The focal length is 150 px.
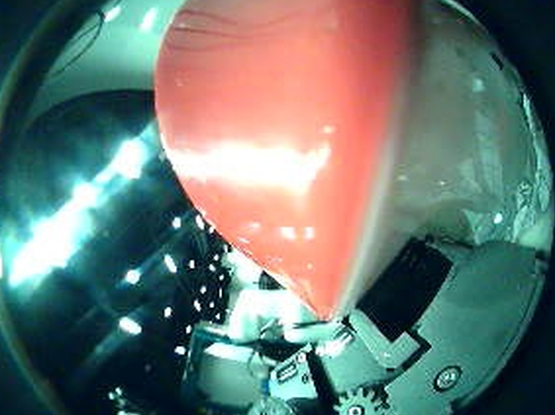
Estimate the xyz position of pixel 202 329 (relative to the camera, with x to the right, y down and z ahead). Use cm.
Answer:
(-33.3, 53.7, 49.2)

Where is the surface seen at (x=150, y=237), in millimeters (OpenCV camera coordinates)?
(-2746, 648, 2571)

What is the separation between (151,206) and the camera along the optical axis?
2.61 meters

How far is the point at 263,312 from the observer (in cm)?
38.9

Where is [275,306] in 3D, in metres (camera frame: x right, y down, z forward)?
(-0.008, 0.284, 0.380)

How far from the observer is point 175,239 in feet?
11.03

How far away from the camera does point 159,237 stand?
9.359ft

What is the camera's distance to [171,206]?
3182mm

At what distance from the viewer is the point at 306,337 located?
0.28 meters

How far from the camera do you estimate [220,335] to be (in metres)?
0.48

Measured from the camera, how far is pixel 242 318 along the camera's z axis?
410mm

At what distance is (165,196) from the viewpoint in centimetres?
297.2
